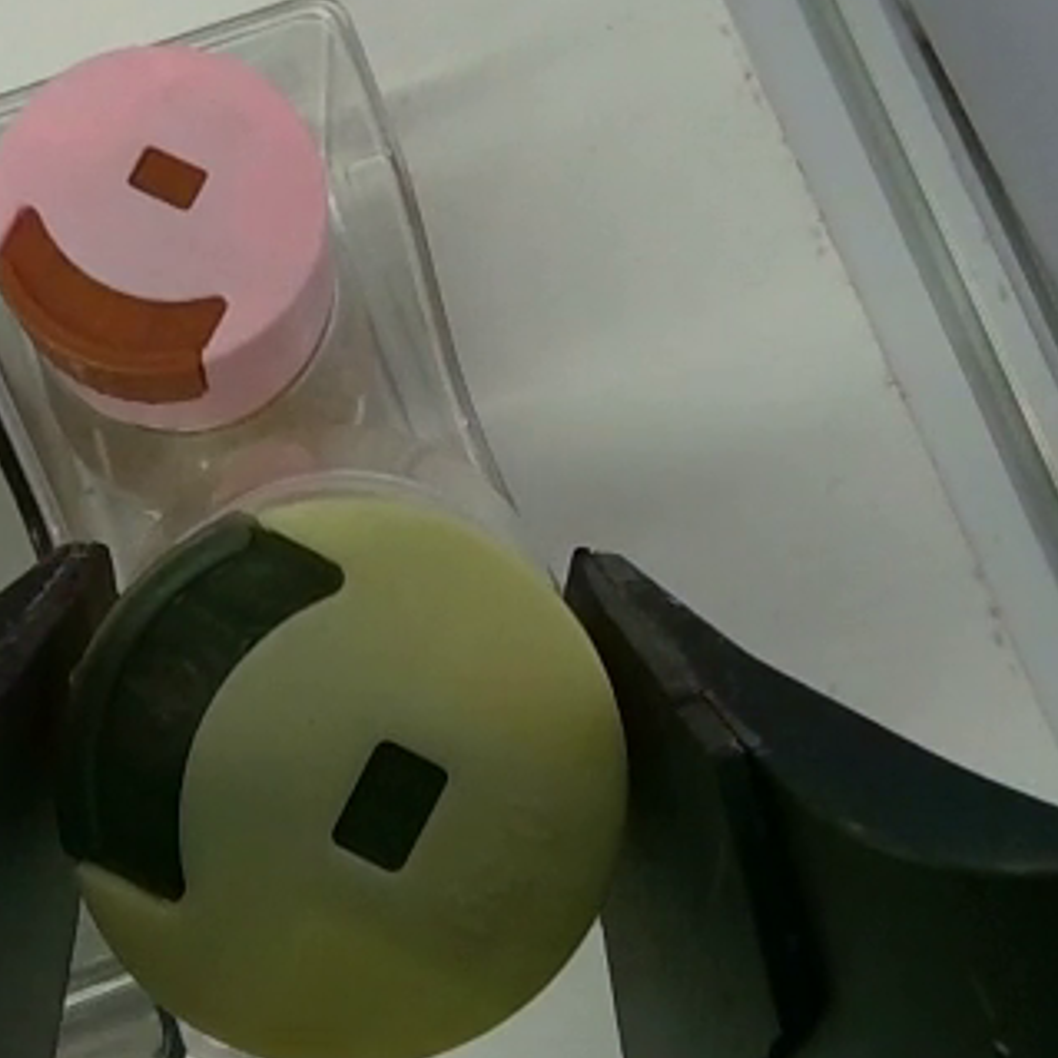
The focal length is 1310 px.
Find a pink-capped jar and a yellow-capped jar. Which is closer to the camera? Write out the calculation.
Pink-capped jar: pixel (157, 243), depth ≈ 17.1 cm
Yellow-capped jar: pixel (349, 814), depth ≈ 10.5 cm
Comparison: 10.5 < 17.1
Answer: yellow-capped jar
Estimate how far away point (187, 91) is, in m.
0.176
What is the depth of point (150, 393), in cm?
17.5
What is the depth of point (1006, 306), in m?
0.301
